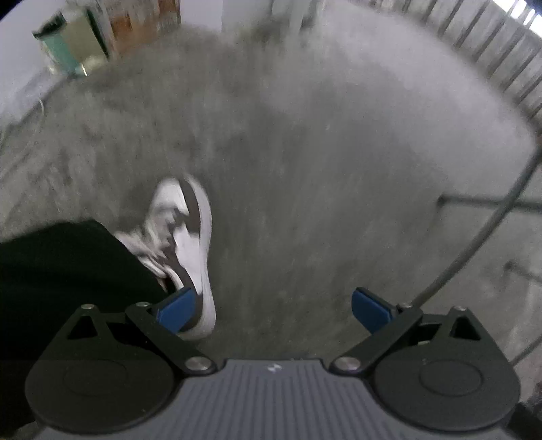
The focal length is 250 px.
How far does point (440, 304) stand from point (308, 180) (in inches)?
15.67

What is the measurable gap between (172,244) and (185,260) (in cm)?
2.9

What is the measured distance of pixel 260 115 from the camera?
1.735 feet

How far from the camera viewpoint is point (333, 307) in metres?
0.42

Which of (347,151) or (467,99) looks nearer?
(347,151)

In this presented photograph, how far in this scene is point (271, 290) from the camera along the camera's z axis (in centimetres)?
41.6

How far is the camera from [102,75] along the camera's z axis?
518mm

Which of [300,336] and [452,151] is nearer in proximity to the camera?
[300,336]

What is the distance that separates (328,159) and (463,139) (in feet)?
1.88

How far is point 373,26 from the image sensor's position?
0.81m

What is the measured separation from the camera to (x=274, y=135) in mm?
515

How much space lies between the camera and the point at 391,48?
2.485 feet

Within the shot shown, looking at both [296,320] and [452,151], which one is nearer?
[296,320]

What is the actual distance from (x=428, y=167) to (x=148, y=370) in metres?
0.71

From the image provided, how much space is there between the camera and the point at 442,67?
822 mm

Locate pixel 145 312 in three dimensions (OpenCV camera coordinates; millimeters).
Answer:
(-49, 30, 84)

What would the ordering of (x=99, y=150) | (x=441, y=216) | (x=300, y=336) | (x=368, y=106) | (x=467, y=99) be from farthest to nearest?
(x=467, y=99), (x=368, y=106), (x=441, y=216), (x=99, y=150), (x=300, y=336)

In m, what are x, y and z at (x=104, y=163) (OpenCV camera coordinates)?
(-0.365, -0.148, 0.443)

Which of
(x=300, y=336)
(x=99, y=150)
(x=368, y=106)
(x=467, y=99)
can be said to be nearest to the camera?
(x=300, y=336)

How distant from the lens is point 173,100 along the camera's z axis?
514 millimetres

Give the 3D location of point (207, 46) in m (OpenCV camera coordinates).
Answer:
(-0.203, -0.565, 0.596)

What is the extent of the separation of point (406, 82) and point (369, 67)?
0.488 feet

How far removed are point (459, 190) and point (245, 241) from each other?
604 millimetres
